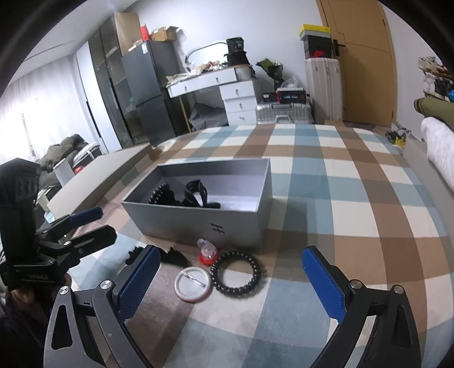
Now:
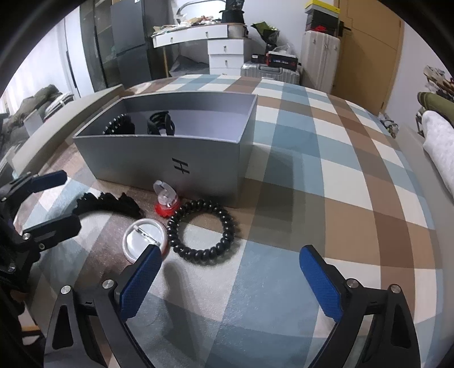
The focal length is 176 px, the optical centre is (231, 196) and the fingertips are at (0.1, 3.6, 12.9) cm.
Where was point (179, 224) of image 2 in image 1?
[219, 270]
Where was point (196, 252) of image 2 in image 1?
[233, 289]
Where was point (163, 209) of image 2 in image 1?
[206, 259]
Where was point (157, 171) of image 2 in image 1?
[199, 232]
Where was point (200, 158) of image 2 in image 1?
[231, 223]
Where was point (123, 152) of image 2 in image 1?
[170, 218]
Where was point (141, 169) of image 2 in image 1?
[185, 231]
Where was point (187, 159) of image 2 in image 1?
[221, 224]
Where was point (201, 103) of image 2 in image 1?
[226, 169]
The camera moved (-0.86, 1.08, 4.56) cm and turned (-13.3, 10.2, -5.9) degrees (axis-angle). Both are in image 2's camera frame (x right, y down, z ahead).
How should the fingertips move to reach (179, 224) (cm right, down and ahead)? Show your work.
Same point in image 1: (219, 270)
Lens distortion: small
Without the rotation = (219, 270) rotated by (13.3, -10.2, 5.9) degrees = (183, 224)
Disparity in x = 183 - 179 = 4 px, too small to triangulate
Depth ≈ 13.7 cm
Right of the camera ≈ -4.3 cm
Down from the camera ≈ 2.3 cm
Offset = (right, down, depth) - fingertips = (-4.3, 2.3, 13.7) - (0.1, 3.6, 12.9) = (-4.4, -1.3, 0.8) cm
If I closed now, would that point be between the fingertips? maybe
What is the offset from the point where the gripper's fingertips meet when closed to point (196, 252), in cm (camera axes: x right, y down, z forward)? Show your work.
Same point in image 1: (233, 289)
Lens distortion: too large to triangulate
Depth ≈ 11.6 cm
Right of the camera ≈ -2.5 cm
Down from the camera ≈ 3.9 cm
Offset = (right, down, depth) - fingertips = (-2.5, 3.9, 11.6) - (0.1, 3.6, 12.9) = (-2.6, 0.3, -1.3) cm
If I closed now, would that point be between the fingertips? maybe
